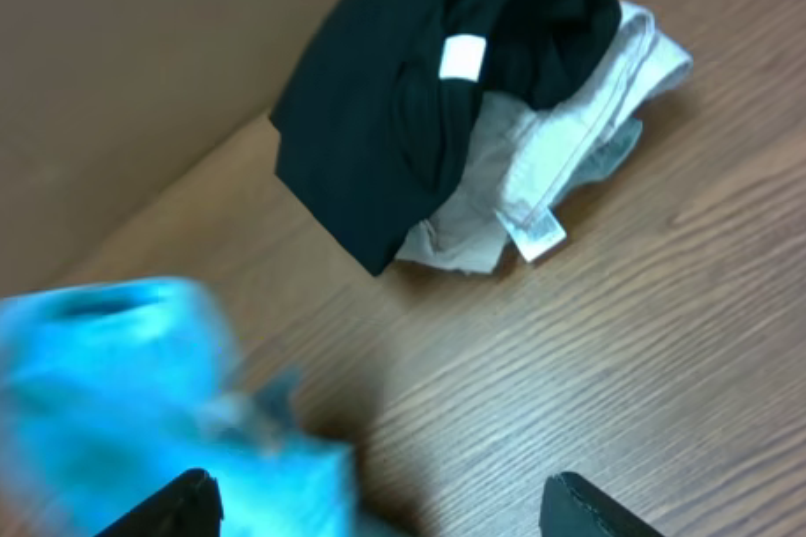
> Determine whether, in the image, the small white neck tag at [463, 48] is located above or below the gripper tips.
above
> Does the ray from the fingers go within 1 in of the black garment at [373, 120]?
yes
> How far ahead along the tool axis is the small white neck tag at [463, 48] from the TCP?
about 12.7 in
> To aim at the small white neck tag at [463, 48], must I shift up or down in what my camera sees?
up
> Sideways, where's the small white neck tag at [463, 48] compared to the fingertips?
2.0 in right
